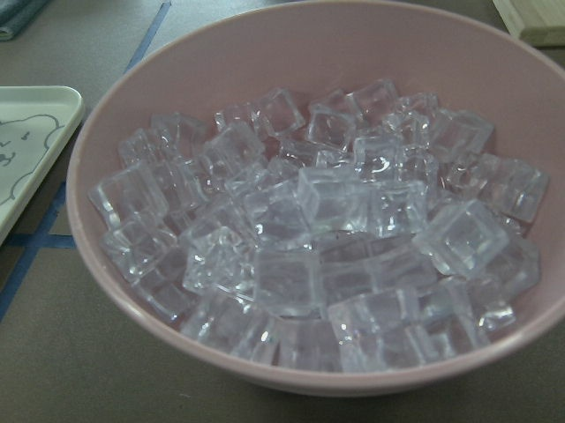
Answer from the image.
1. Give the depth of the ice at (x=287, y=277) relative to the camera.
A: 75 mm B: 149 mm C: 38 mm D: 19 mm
B
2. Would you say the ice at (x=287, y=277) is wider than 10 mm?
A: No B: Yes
B
